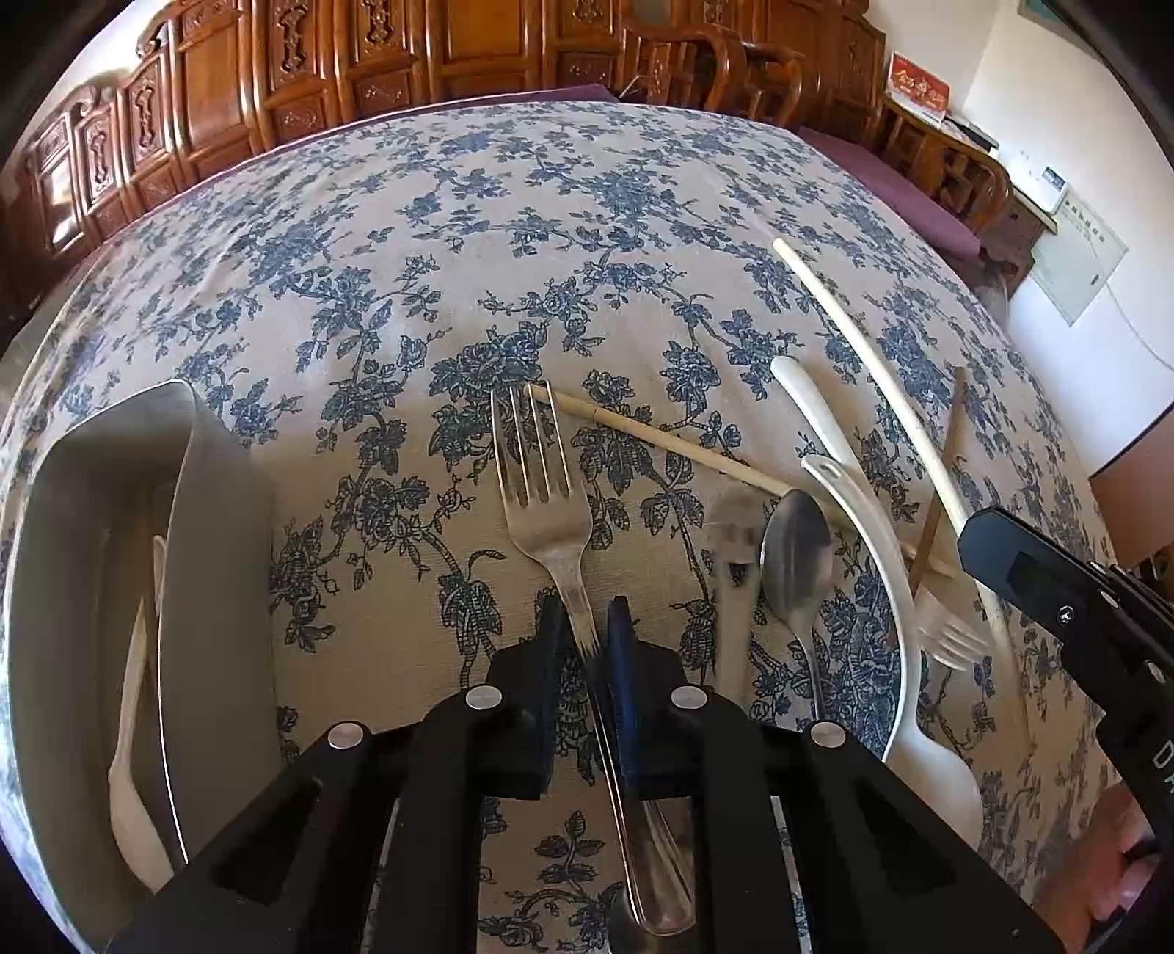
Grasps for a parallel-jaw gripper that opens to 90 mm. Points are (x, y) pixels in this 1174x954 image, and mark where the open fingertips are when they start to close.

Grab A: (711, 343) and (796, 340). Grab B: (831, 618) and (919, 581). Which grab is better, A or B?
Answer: B

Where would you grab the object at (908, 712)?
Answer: [[822, 546], [901, 536]]

